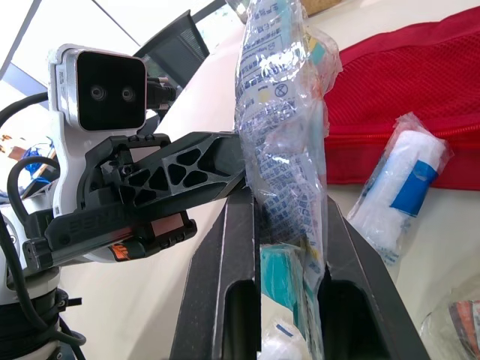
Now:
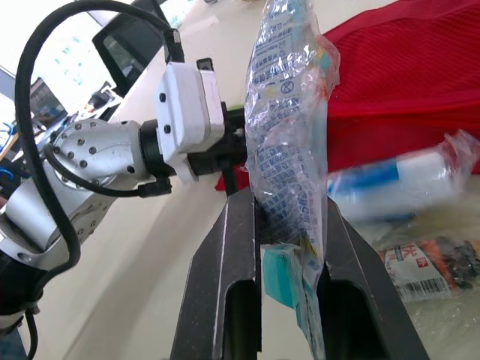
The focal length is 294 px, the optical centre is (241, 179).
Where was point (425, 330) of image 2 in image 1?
out of view
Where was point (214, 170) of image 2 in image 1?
hidden
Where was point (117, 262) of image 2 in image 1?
[169, 285]
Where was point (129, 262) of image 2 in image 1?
[182, 287]
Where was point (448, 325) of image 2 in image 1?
out of view
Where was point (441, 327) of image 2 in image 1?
out of view
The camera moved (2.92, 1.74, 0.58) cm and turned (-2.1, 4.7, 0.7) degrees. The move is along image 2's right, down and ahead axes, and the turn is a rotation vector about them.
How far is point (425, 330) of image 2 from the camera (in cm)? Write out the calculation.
In image 1: out of view, so can't triangulate
Depth ≈ 13.5 cm
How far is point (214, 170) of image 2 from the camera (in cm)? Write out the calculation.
In image 1: hidden, so can't triangulate
Depth ≈ 23.4 cm
